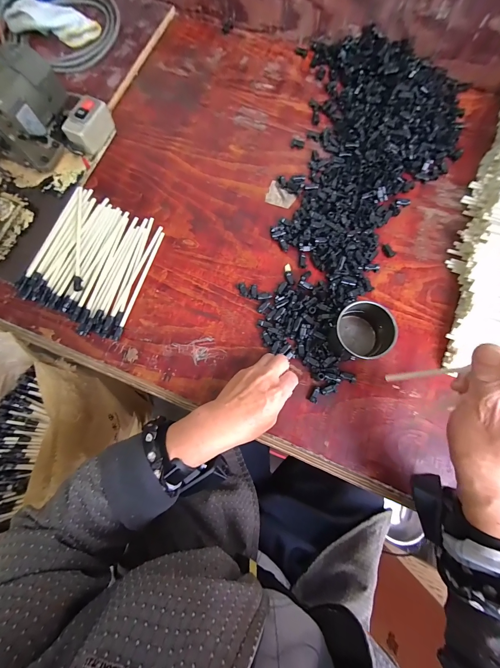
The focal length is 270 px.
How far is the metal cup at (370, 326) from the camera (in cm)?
38.8
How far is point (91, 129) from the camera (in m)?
0.472
